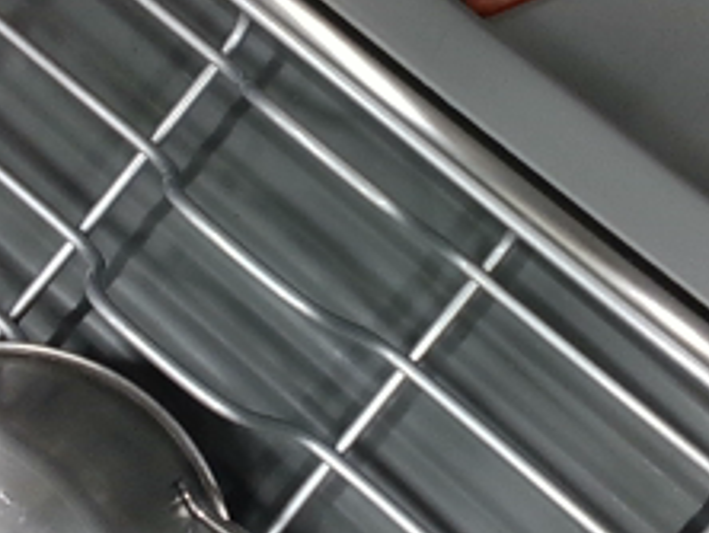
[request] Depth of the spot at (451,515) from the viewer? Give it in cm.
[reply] 26.3 centimetres
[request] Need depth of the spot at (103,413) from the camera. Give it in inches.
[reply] 9.0 inches
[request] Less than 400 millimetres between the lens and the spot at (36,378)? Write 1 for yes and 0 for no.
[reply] 1
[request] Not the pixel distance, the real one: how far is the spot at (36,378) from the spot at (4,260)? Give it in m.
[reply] 0.076 metres
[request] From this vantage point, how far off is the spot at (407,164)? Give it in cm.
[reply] 27.0 centimetres
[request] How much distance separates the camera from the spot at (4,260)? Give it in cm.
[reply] 29.3 centimetres
